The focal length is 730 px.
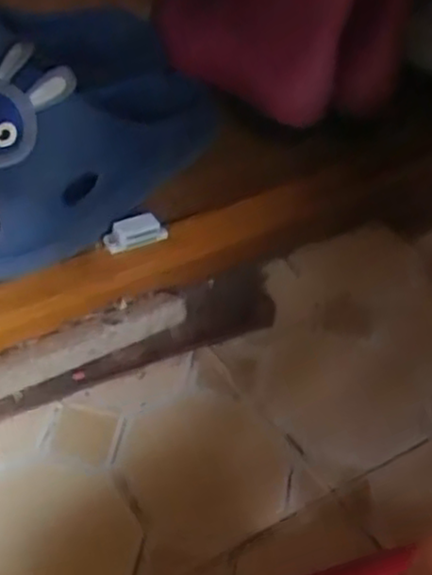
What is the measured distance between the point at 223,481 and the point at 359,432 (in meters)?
0.09

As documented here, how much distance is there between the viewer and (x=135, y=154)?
50.0cm

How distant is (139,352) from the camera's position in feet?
1.48

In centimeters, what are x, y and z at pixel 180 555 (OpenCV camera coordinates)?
(-1.8, 13.9, 36.7)

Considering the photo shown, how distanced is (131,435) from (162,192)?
182 millimetres

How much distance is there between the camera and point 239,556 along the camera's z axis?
0.37m

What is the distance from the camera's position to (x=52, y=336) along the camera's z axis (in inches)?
17.13

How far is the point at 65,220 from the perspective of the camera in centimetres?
45.7

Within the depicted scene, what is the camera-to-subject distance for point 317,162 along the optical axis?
0.58 meters

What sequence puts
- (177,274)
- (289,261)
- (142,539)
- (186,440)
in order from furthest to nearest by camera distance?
(289,261), (177,274), (186,440), (142,539)

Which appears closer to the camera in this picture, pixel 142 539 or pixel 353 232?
pixel 142 539

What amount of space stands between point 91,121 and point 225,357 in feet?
0.57

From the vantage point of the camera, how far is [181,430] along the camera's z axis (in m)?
0.43

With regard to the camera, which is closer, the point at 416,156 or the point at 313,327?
the point at 313,327

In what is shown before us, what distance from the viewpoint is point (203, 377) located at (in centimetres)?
46.0

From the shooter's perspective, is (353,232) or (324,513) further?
(353,232)

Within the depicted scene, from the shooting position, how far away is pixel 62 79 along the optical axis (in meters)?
0.45

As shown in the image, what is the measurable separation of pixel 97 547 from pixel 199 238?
0.22 metres

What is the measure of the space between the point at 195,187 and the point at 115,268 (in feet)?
0.36

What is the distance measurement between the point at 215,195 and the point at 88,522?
0.851 ft

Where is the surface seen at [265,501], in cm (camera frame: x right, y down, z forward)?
(2.7, 11.9, 39.9)

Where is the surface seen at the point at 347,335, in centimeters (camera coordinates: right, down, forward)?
(8.8, 3.3, 50.3)

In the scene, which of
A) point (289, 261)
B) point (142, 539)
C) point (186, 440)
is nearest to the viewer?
point (142, 539)
